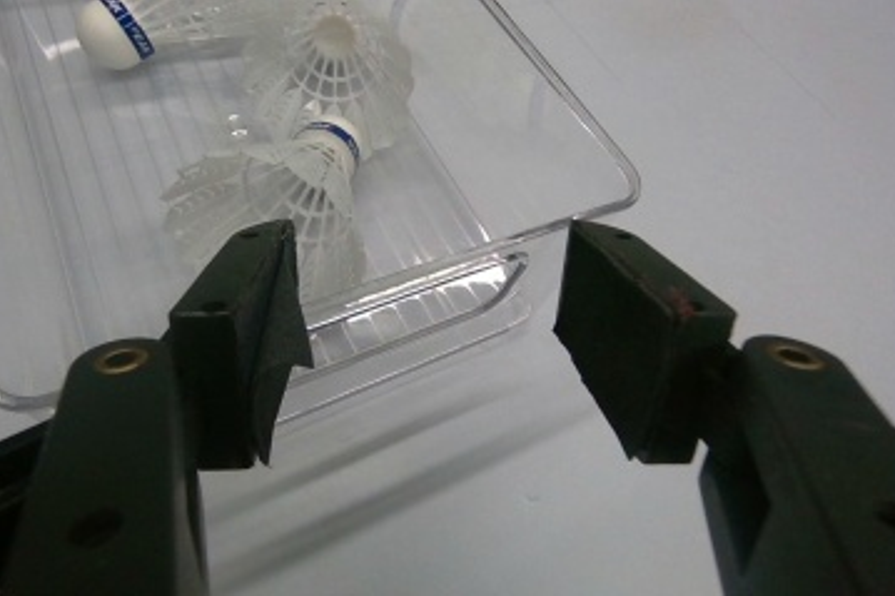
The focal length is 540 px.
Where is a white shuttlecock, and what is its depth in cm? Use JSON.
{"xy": [327, 63], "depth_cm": 25.2}
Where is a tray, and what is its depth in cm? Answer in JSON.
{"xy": [71, 138], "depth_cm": 21.3}
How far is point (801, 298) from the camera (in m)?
0.24
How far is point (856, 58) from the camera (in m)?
0.35
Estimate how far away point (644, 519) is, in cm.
18.1
